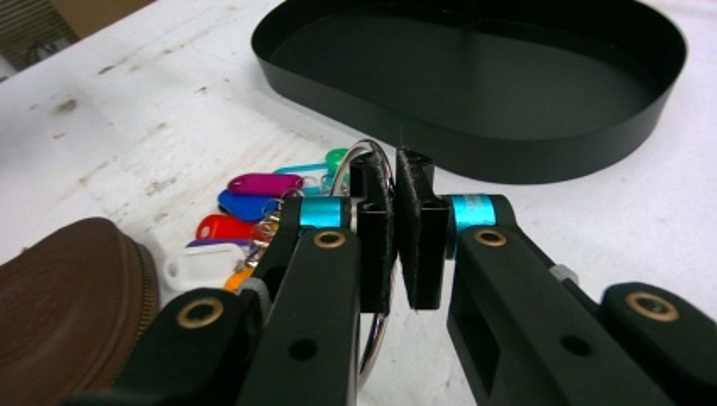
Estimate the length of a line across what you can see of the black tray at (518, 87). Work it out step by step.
Physical size: about 24.1 cm
Edge pixels: (278, 91), (668, 91)
Size in the image = 668 - 278 = 390 px
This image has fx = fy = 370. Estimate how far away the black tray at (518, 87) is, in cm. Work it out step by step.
Distance = focal length * physical size / size in the image = 370 * 24.1 / 390 = 22.9 cm
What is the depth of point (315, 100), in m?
0.251
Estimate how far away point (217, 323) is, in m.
0.055
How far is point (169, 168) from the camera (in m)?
0.258
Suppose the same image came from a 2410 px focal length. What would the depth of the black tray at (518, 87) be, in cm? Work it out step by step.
Distance = focal length * physical size / size in the image = 2410 * 24.1 / 390 = 148.9 cm
